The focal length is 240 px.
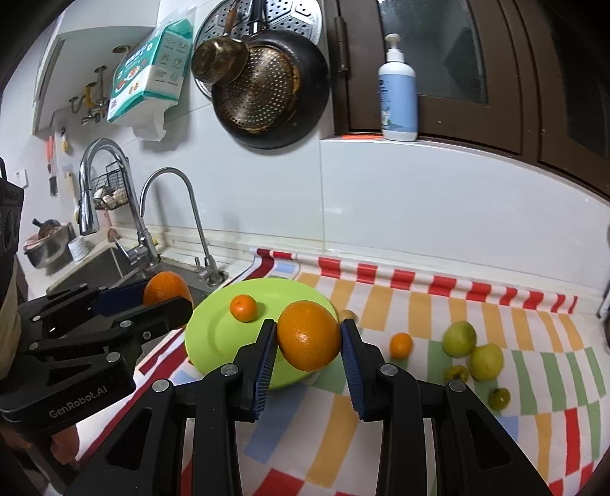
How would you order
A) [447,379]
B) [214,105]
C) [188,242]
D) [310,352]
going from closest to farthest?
[310,352]
[447,379]
[214,105]
[188,242]

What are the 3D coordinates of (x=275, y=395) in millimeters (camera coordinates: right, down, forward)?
(-38, 156, 242)

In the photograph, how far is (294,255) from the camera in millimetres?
453

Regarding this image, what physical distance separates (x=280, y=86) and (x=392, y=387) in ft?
1.244

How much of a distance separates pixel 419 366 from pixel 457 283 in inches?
6.76

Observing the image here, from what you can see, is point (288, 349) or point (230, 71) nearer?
point (288, 349)

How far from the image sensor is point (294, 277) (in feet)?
1.500

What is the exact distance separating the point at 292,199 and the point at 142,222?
1.454ft

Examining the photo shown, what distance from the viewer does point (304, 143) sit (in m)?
0.361

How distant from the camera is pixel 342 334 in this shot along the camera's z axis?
112 mm

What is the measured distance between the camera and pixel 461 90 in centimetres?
26.2

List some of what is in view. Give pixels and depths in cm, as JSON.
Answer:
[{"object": "small tangerine", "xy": [244, 308], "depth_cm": 33.1}]

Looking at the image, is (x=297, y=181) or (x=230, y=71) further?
(x=297, y=181)

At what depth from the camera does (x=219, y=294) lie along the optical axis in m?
0.381

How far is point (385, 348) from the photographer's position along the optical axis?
0.293 metres

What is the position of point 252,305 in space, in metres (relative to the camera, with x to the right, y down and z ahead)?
(-0.083, 0.063, 0.337)

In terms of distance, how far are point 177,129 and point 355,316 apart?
56.2cm

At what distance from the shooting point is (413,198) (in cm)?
34.1
